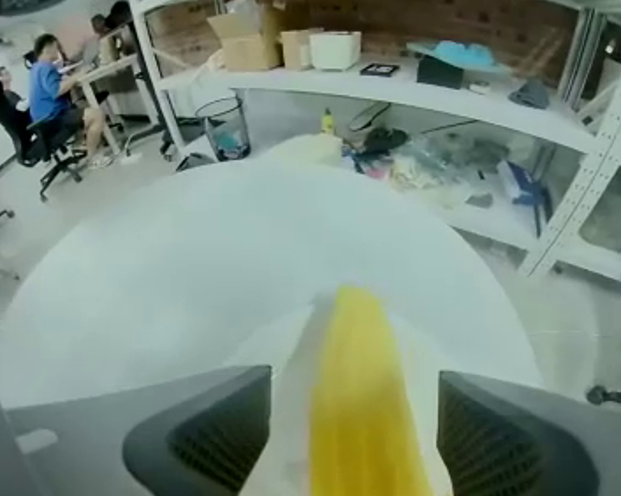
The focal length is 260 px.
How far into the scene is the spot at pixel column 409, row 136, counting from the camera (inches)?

~48.6 in.

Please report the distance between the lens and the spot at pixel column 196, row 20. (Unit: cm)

~154.7 cm.

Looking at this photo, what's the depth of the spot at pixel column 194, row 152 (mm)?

~1482 mm.

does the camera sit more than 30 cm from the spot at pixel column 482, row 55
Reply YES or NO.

YES.

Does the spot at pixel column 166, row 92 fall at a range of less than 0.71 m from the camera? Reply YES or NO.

NO.

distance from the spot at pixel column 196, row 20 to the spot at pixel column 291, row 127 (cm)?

~119.2 cm.

